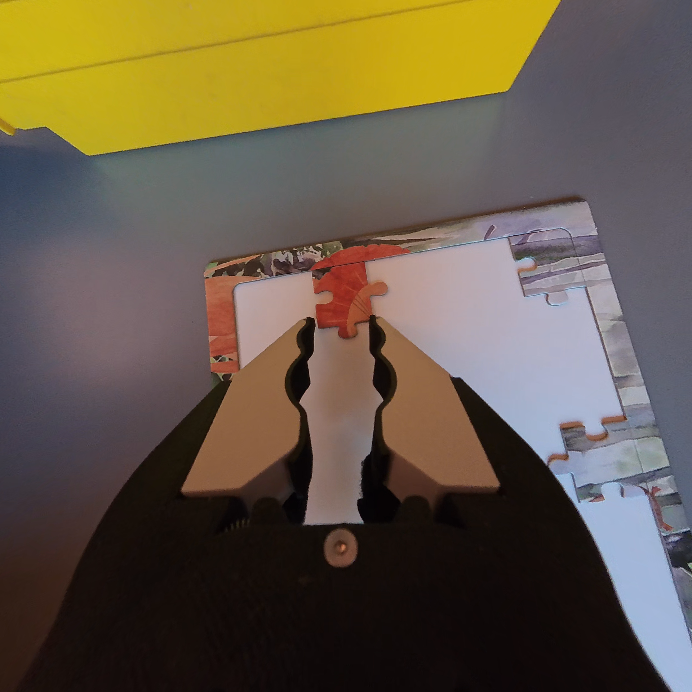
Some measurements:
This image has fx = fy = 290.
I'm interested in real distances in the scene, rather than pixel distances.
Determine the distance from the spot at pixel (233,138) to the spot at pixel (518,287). 7.6 inches
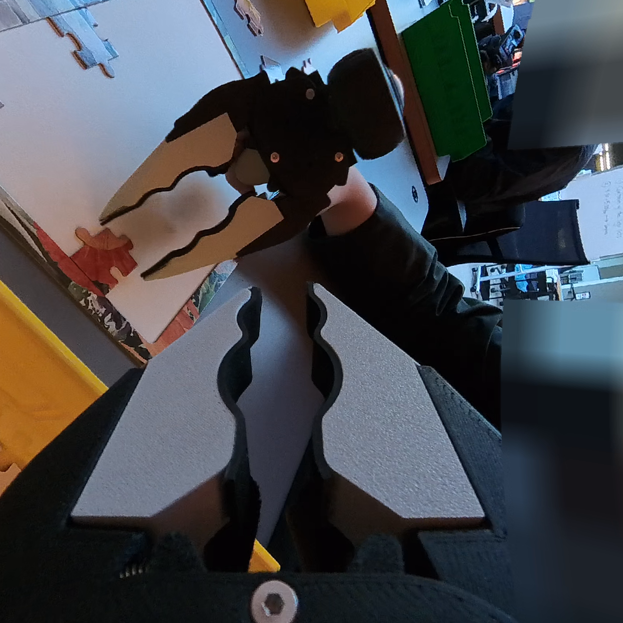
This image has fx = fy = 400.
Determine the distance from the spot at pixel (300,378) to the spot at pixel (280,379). 1.4 inches
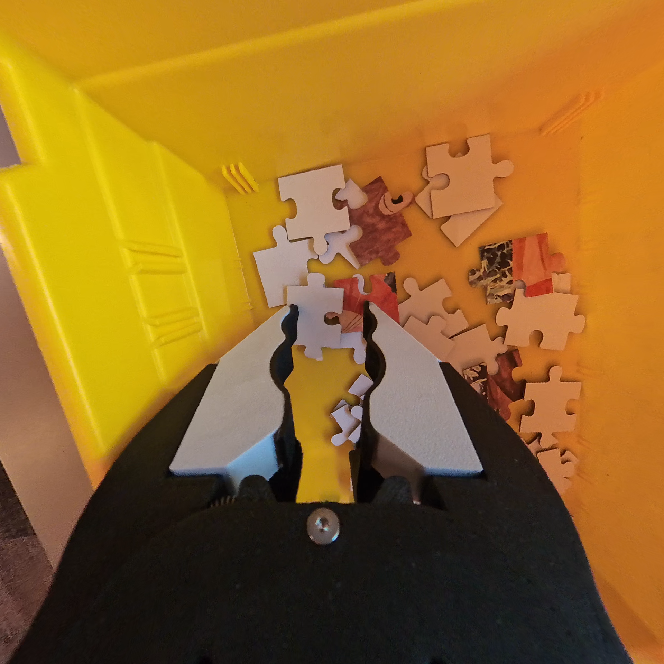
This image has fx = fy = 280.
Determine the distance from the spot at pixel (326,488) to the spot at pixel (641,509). 6.6 inches
